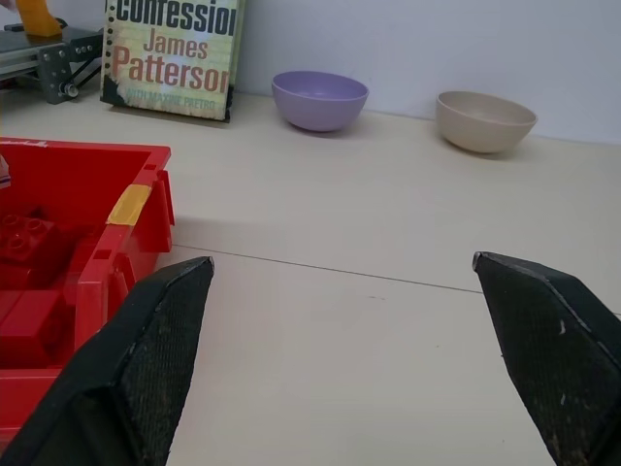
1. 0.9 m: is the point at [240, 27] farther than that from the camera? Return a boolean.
false
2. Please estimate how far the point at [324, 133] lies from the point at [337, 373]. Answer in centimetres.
38.9
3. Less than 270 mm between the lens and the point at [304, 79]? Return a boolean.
false
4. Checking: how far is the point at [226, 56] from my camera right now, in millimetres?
505
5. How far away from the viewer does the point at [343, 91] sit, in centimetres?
59.2
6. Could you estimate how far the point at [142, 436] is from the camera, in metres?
0.062
